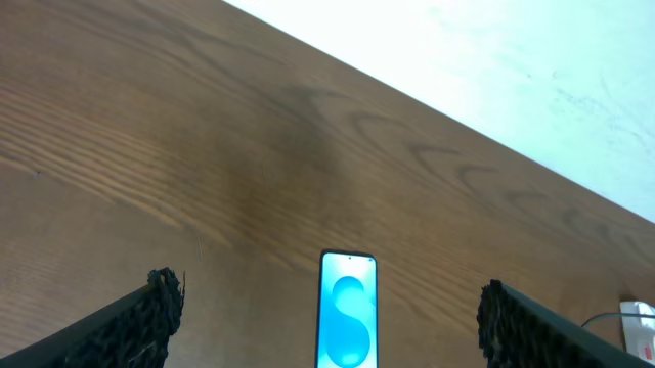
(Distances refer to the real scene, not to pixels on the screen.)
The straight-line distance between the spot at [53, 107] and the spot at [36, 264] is 18 centimeters.
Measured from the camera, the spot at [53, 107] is 38 centimeters away.
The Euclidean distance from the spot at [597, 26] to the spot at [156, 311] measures 54 centimeters.
